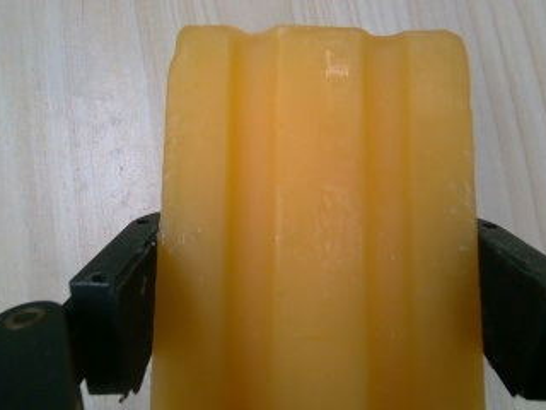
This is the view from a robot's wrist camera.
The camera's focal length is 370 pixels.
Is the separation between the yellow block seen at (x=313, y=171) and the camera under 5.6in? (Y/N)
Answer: Y
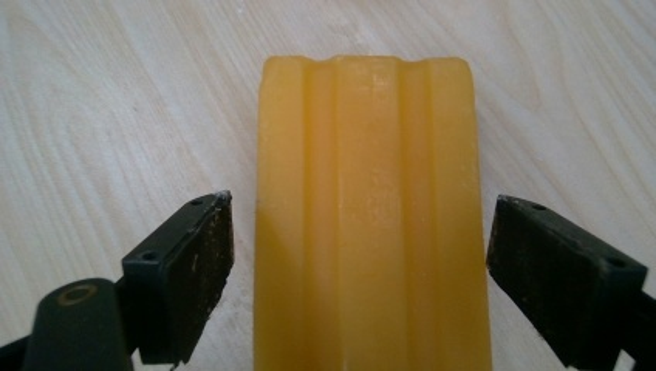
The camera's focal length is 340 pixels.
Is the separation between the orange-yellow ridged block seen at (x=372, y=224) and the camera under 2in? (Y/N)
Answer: N
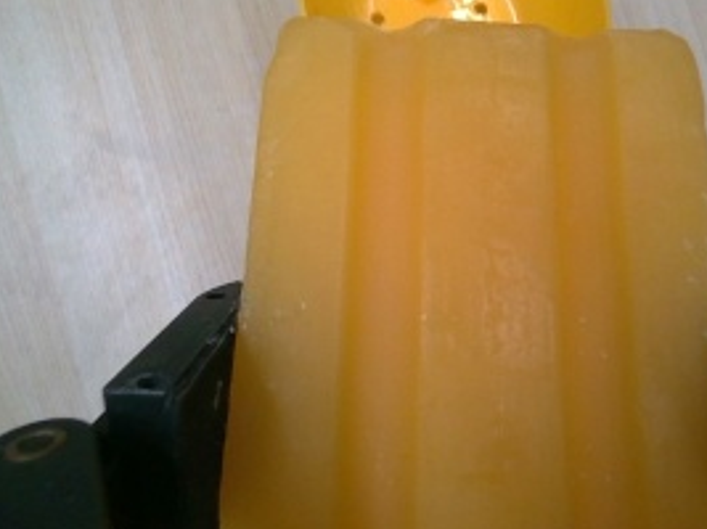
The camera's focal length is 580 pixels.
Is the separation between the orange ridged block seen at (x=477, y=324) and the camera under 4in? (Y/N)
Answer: Y
